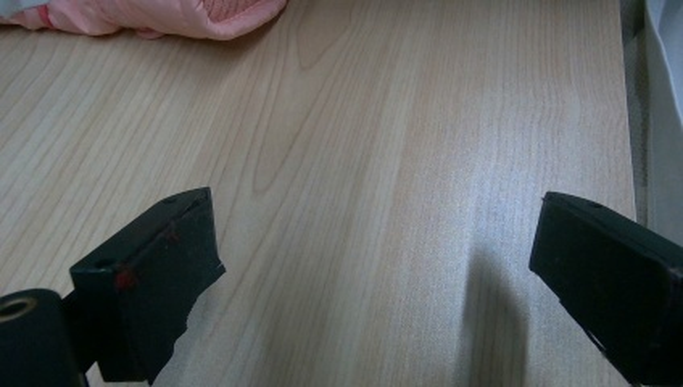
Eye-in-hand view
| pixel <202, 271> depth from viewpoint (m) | 0.085 |
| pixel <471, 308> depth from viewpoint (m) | 0.107 |
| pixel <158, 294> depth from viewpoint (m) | 0.069 |
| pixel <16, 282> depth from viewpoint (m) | 0.117 |
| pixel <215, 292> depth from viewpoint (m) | 0.112 |
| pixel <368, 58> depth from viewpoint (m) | 0.150 |
